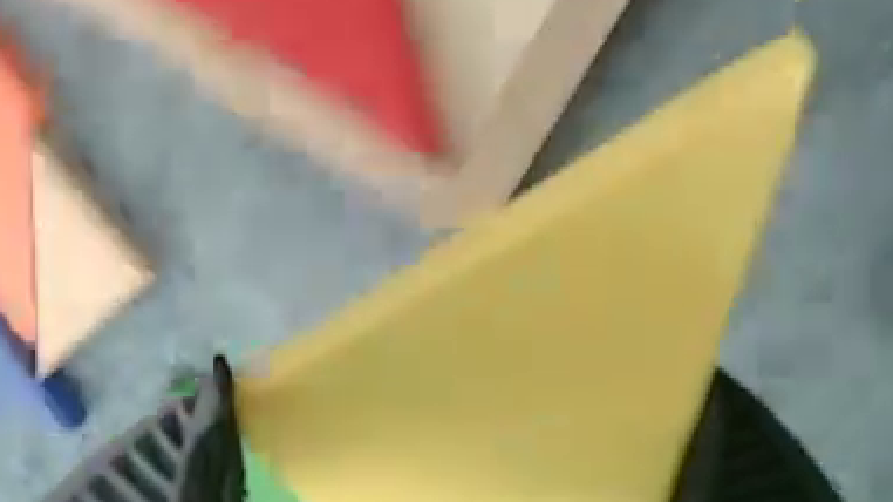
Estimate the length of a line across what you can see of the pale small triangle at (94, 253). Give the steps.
Actual size ≈ 2.0 cm
Edge pixels: (35, 255), (134, 252)
Size in the image = sqrt((134 - 35)^2 + (255 - 252)^2) = 99 px
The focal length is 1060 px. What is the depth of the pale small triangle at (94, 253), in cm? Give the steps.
Depth = focal length * actual size / size in the image = 1060 * 2.0 / 99 = 21.4 cm
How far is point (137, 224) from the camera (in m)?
0.20
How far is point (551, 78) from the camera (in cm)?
17.1
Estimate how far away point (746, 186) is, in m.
0.10
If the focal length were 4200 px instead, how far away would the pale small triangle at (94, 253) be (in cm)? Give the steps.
Depth = focal length * actual size / size in the image = 4200 * 2.0 / 99 = 84.8 cm
